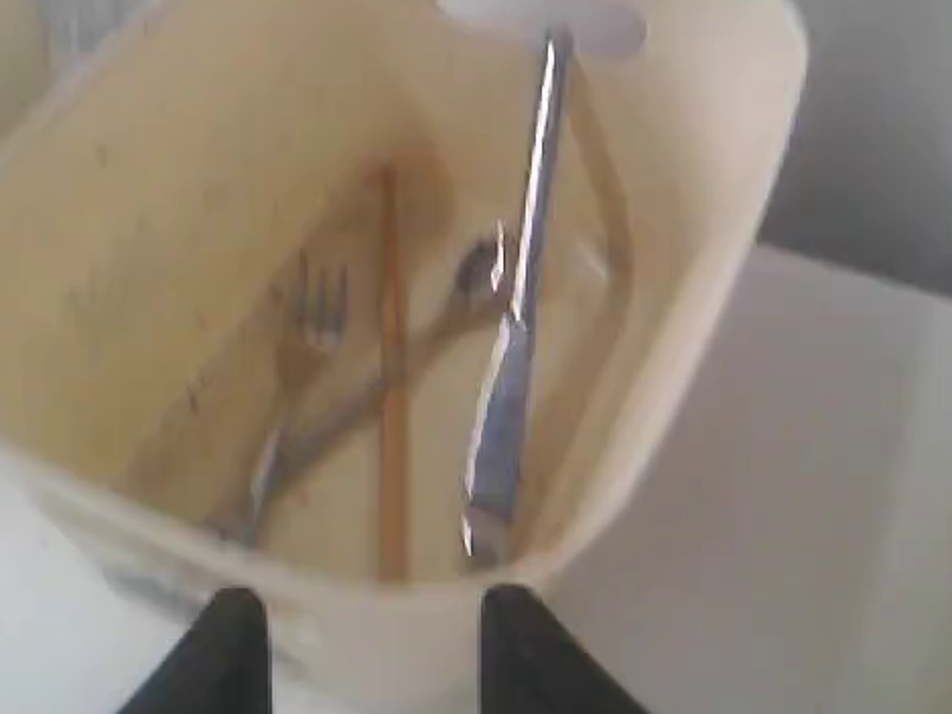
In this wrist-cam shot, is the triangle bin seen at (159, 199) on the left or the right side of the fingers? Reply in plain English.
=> Compared with the jaws, the triangle bin seen at (159, 199) is off to the left.
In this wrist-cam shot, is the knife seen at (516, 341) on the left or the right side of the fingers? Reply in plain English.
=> Compared with the jaws, the knife seen at (516, 341) is off to the right.
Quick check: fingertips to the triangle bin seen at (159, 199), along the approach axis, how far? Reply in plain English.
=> In the pointing direction, the distance still to close between the jaws and the triangle bin seen at (159, 199) is 21.6 cm.
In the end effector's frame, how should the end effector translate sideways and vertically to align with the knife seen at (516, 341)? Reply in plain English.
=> Aligning the claw with the knife seen at (516, 341) in the gripper's own frame takes 6.7 cm to the right and 4.7 cm down.
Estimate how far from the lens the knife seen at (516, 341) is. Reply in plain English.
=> The knife seen at (516, 341) is at a depth of 40.3 cm.
